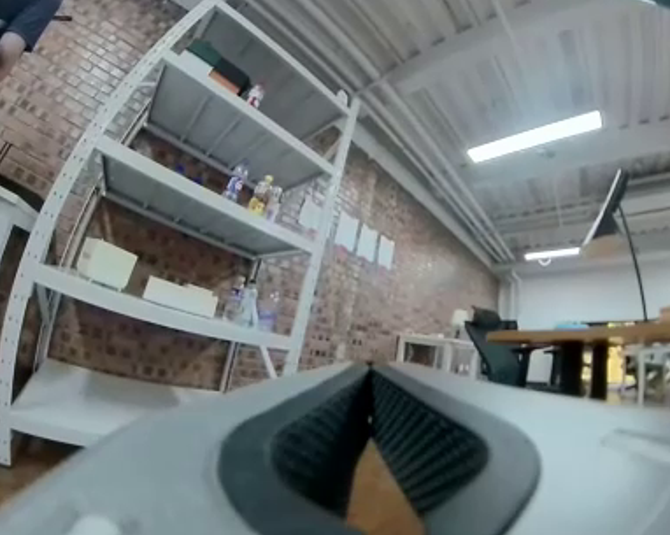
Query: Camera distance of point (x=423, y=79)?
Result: 165.9 centimeters
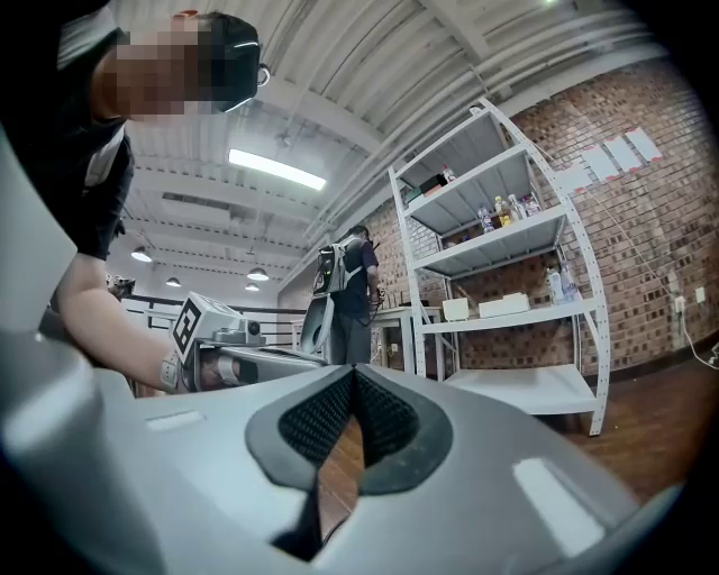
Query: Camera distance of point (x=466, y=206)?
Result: 106.4 centimeters
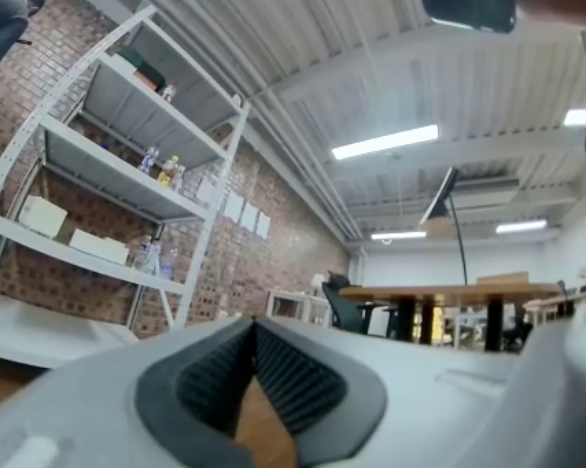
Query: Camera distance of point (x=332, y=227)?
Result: 444.5 centimeters
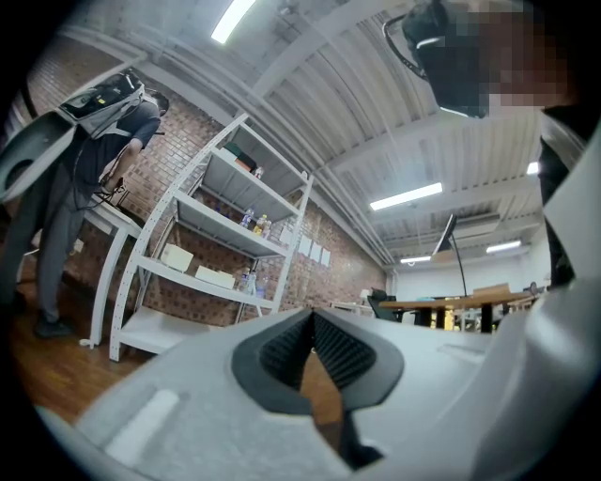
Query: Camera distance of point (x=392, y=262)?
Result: 430.8 centimeters
